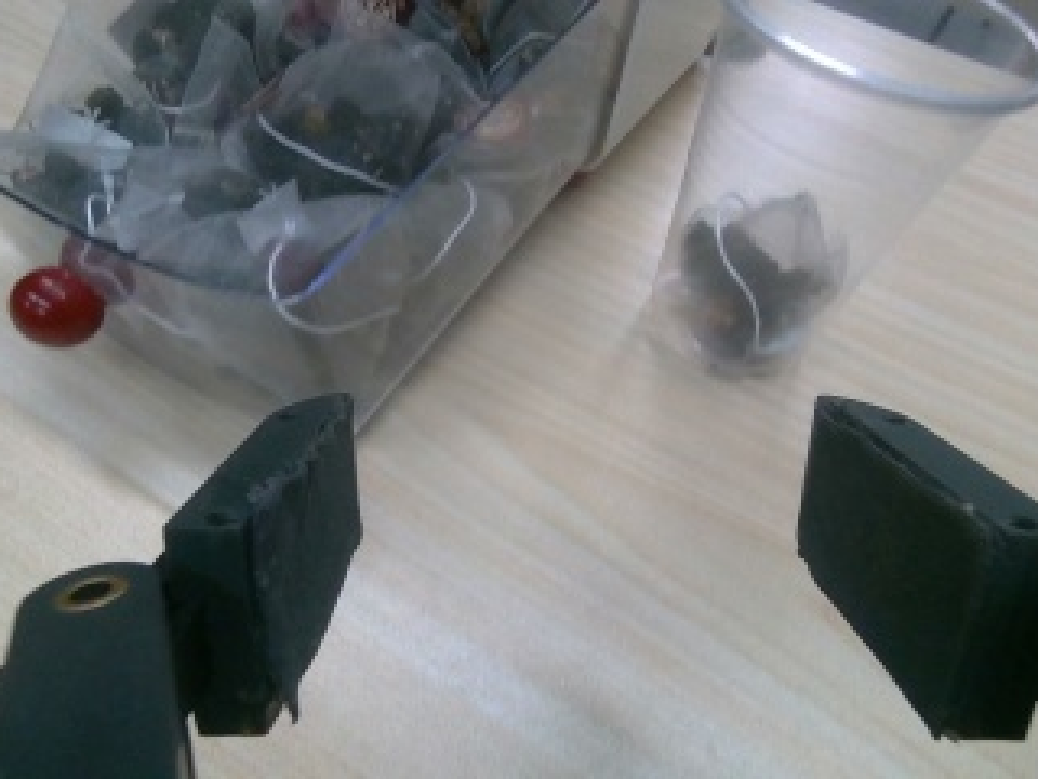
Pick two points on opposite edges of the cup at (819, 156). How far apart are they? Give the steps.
Real span ≈ 5.7 cm
Endpoints: (713, 56), (900, 232)
Apparent span = √((900 − 713)² + (232 − 56)²) = 257 px
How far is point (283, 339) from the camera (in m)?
0.13
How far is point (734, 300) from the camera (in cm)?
18.1
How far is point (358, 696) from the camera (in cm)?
14.1
